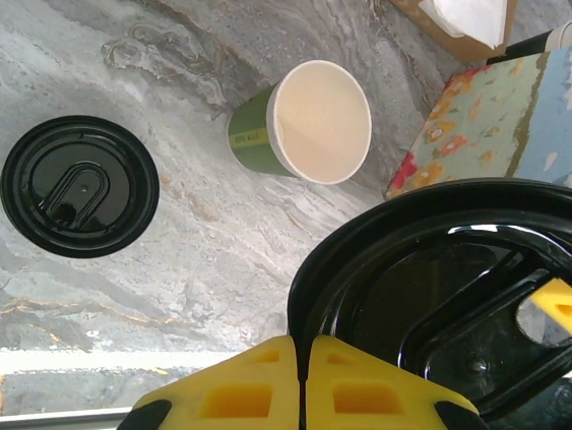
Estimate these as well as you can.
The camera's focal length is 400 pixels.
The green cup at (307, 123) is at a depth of thirty-two centimetres.
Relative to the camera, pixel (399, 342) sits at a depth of twelve centimetres.
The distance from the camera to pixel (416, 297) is twelve centimetres.
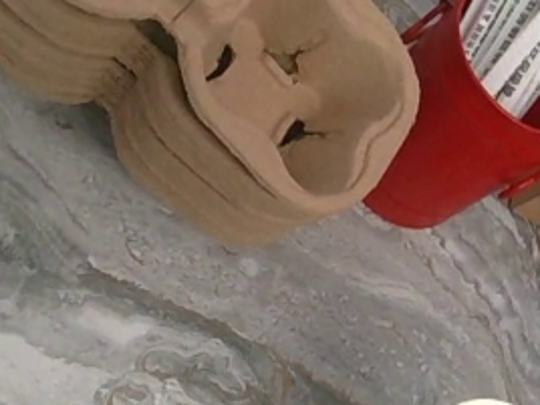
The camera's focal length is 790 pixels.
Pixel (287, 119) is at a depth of thirty-seven centimetres.
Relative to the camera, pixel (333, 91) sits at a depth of thirty-seven centimetres.
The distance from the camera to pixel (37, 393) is thirty-five centimetres.
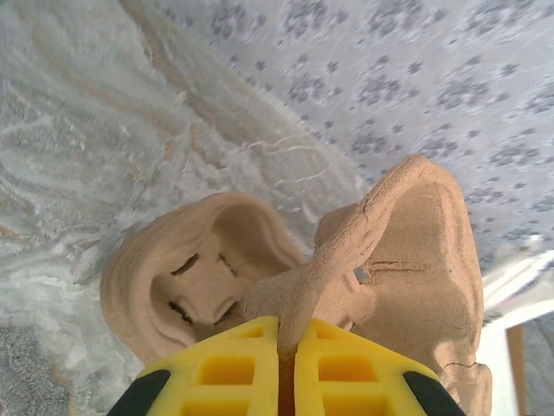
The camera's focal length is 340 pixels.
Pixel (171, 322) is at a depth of seventeen centimetres.
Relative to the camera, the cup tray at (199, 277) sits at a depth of twenty centimetres.
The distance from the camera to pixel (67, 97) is twenty-eight centimetres.
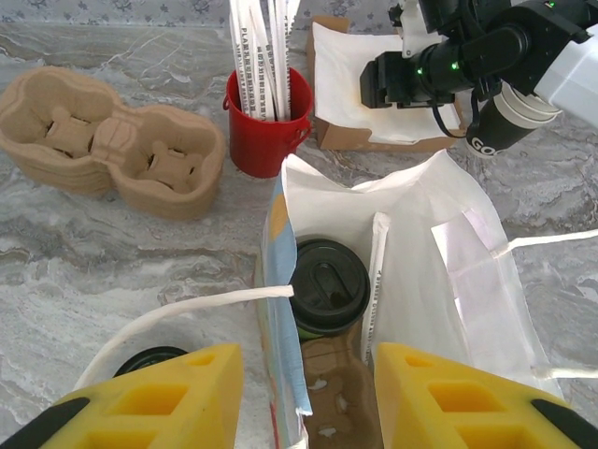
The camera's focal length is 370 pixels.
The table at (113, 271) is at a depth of forty-two centimetres.
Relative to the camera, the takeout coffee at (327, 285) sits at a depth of thirty-three centimetres.
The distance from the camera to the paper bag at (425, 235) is twenty-seven centimetres.
